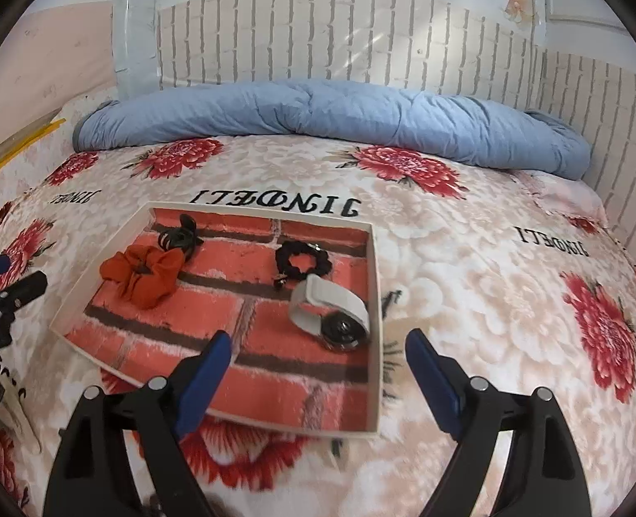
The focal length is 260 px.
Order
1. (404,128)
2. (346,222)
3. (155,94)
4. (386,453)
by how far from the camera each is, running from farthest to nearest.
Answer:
1. (155,94)
2. (404,128)
3. (346,222)
4. (386,453)

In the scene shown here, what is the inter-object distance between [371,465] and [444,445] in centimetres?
6.3

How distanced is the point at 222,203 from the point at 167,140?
508 millimetres

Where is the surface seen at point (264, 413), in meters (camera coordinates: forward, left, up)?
(0.173, 0.042, -0.122)

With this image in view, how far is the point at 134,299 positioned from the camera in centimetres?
21.7

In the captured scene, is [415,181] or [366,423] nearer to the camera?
[366,423]

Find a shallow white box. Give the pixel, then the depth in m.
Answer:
(373, 279), 0.257 m

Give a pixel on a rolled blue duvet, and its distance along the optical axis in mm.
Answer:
[328,116], 610 mm

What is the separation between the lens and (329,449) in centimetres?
15.6

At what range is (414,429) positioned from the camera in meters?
0.17

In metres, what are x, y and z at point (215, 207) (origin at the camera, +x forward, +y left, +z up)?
(0.323, 0.138, 0.070)

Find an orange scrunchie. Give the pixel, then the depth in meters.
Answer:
(143,274), 0.226 meters

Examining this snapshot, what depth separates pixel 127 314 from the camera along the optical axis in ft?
0.72

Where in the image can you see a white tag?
[6,408]

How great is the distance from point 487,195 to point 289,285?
0.50 meters

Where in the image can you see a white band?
(331, 312)

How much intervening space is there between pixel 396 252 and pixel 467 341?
0.479 ft

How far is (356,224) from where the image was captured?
31.5 centimetres

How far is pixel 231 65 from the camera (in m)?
0.84

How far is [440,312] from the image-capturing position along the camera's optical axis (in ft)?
0.82

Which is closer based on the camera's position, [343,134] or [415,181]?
[415,181]

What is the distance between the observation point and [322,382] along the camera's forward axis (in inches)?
7.74

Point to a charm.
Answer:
(296, 260)
